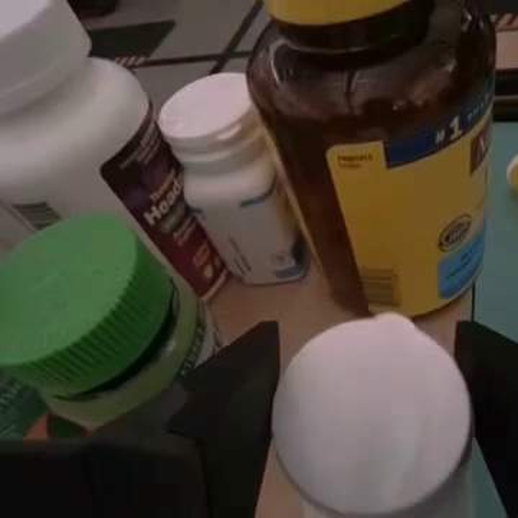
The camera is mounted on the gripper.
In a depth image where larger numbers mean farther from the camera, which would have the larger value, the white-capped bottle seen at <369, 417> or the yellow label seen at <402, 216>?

the yellow label

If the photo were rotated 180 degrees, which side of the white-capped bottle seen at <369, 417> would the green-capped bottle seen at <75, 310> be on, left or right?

right

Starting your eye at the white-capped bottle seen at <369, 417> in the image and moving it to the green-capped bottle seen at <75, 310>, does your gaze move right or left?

left

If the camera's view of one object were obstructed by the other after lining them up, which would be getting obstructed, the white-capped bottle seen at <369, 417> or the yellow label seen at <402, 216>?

the yellow label

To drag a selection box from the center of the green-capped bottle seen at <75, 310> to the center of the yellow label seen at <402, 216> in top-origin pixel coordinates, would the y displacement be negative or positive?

negative

